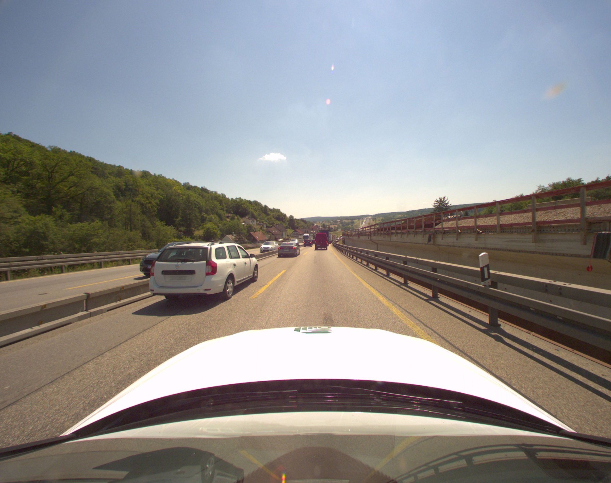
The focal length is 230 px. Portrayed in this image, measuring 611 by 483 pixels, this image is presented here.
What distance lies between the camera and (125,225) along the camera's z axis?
65689mm

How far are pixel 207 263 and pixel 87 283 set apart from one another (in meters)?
7.10

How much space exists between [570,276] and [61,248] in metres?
64.5

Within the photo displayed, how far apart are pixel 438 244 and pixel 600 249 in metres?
9.67

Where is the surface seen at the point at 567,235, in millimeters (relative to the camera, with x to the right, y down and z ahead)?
(9331, -172, 8269)

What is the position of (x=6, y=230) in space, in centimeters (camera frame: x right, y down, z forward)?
(-4982, -165, 3751)

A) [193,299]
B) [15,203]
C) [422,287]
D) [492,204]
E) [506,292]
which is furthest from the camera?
[15,203]

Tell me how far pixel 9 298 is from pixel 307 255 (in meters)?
19.0

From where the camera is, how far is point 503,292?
3478 millimetres

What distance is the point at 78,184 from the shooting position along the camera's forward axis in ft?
174

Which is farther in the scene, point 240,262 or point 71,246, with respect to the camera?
point 71,246

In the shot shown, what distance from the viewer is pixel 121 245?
51.0m

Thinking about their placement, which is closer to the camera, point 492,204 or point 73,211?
point 492,204

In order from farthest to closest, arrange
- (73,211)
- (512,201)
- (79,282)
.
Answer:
(73,211) > (512,201) > (79,282)

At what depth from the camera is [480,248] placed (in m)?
12.7

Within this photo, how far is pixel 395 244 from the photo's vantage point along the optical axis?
27.3 m

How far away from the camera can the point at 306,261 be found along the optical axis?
673 inches

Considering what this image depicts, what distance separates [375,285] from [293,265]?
22.7ft

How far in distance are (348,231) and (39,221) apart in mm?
66210

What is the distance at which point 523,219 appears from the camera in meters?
11.9

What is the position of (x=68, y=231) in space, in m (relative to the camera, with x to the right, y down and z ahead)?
(-47.41, -1.64, 44.88)

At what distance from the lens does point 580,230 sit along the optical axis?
25.3 feet
